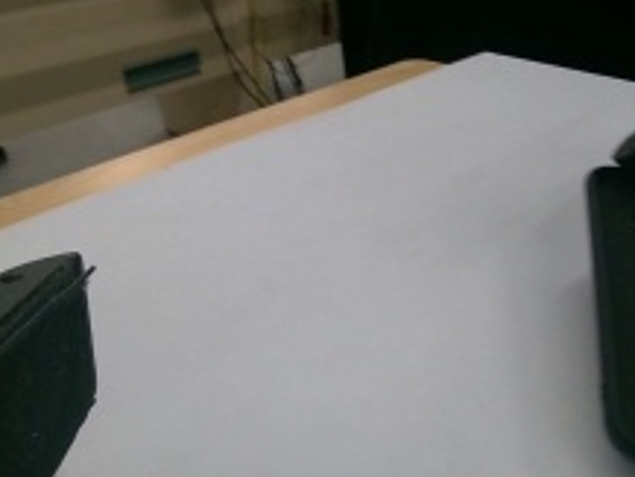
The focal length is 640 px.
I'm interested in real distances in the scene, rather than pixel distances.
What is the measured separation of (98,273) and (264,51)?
1551 millimetres

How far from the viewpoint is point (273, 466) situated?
0.788 ft

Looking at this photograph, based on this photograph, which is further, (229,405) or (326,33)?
(326,33)

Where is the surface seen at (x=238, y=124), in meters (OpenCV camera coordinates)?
(-0.077, -0.111, 0.619)

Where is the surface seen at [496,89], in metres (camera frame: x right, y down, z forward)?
(0.167, -0.140, 0.595)

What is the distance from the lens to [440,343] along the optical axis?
0.967 ft

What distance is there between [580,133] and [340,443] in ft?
1.158

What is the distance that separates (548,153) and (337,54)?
165.4 cm

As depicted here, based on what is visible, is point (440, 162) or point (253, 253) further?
point (440, 162)

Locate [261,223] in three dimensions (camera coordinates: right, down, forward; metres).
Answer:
(-0.035, -0.009, 0.402)

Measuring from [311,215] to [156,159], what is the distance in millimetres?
208

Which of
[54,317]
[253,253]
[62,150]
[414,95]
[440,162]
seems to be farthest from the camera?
[62,150]

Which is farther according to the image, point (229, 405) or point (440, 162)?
point (440, 162)

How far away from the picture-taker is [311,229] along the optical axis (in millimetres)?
393

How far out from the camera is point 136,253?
1.251 ft

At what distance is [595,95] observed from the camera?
1.857 feet

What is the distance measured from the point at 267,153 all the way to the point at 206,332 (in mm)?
219

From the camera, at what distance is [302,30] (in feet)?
6.156

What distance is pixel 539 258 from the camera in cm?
35.0

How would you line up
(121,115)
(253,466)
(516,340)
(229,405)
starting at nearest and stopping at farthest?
(253,466)
(229,405)
(516,340)
(121,115)

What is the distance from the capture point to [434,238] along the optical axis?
37.5 centimetres

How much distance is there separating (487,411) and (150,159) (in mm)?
393

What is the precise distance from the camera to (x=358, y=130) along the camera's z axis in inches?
20.96
